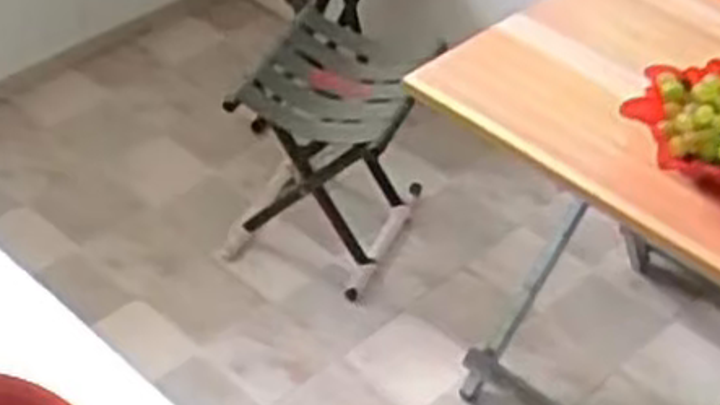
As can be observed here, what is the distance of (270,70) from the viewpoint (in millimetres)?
1960

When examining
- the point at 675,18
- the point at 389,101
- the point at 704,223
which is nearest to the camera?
the point at 704,223

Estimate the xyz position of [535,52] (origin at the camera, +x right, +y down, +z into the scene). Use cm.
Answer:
(22.3, -19.0, 149.7)

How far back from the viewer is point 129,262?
213.9 cm

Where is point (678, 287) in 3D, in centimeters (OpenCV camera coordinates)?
(58.6, 15.7, 216.1)

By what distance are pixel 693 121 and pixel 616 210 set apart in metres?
0.161

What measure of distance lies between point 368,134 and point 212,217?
1.575 ft

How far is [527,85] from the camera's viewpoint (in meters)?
1.445

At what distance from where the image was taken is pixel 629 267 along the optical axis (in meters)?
2.199

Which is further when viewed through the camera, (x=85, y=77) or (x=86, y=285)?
(x=85, y=77)

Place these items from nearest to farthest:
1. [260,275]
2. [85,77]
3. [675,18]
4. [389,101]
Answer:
[675,18] < [389,101] < [260,275] < [85,77]

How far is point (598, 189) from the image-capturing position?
4.330 feet

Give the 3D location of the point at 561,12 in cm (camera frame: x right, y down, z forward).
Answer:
(26.9, -25.5, 158.0)

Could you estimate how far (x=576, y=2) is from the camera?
1597 millimetres

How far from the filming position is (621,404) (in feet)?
6.610

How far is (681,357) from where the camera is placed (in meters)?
2.075

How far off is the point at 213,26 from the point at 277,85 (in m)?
0.583

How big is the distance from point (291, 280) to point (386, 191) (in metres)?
0.278

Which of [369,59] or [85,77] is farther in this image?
[85,77]

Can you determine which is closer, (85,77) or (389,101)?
(389,101)

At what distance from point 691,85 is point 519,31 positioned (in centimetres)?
23.6

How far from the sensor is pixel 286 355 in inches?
78.34

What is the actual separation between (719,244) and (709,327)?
36.94 inches
